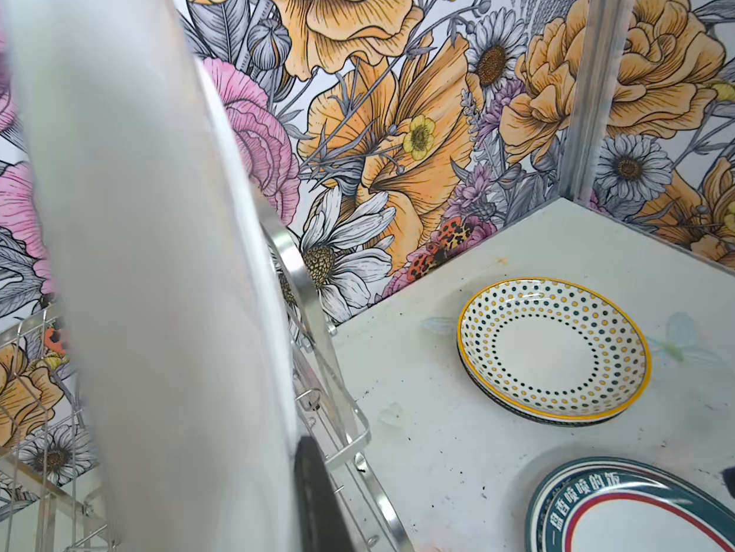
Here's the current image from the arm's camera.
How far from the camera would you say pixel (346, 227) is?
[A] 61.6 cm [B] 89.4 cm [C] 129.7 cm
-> [A] 61.6 cm
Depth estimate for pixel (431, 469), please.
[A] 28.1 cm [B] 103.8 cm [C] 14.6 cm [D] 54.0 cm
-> [D] 54.0 cm
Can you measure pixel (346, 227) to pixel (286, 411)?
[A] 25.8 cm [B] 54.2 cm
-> [B] 54.2 cm
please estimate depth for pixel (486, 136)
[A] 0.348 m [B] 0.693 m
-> [B] 0.693 m
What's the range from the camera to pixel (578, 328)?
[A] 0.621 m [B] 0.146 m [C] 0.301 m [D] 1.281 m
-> [A] 0.621 m
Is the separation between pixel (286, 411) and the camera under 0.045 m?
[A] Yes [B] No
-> [B] No
